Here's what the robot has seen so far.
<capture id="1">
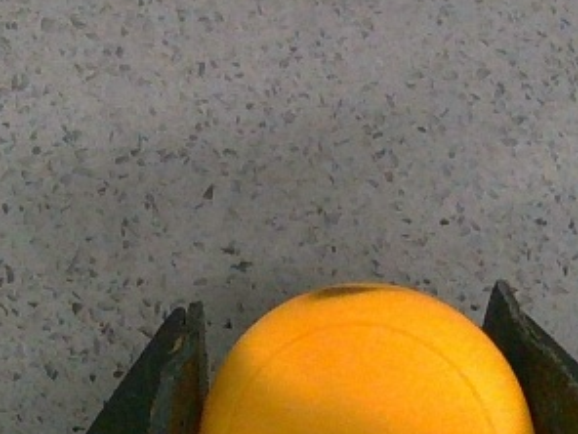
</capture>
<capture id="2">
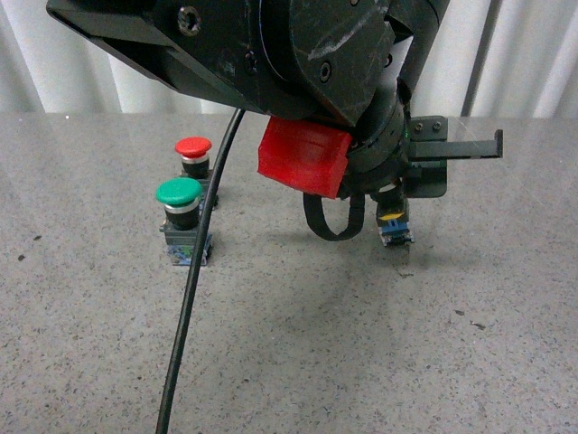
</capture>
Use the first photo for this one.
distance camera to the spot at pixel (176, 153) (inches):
6.8
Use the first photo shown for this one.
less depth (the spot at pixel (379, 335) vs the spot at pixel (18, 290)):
spot at pixel (379, 335)
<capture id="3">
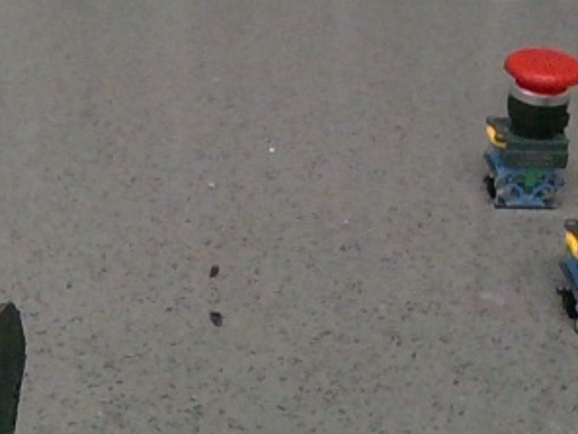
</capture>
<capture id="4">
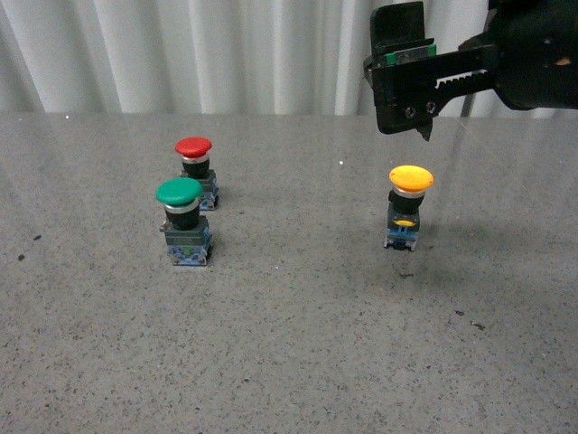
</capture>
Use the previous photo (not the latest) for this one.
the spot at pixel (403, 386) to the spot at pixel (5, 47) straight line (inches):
16.5
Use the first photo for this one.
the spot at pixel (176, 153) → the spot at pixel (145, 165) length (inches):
0.3
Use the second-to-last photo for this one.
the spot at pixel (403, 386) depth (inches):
11.9
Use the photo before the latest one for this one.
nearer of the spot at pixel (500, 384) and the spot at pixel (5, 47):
spot at pixel (500, 384)
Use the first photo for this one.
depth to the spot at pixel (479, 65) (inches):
7.8
